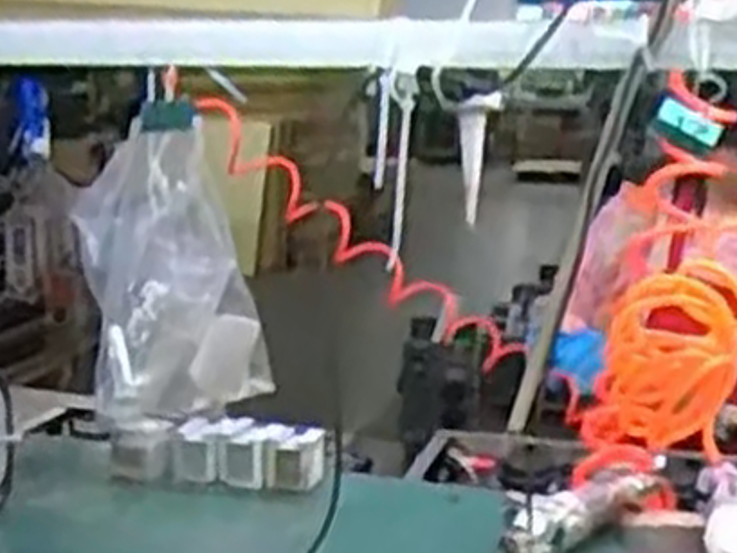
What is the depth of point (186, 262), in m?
1.196
